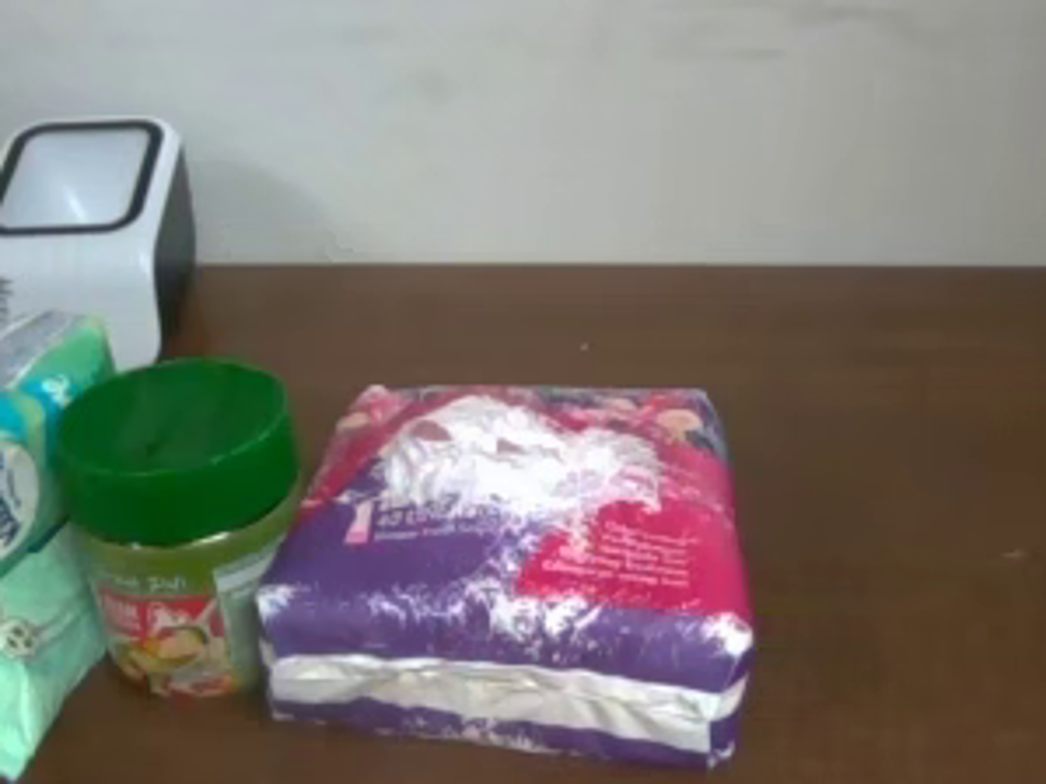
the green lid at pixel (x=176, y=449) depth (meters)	0.308
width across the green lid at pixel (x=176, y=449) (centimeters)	6.2
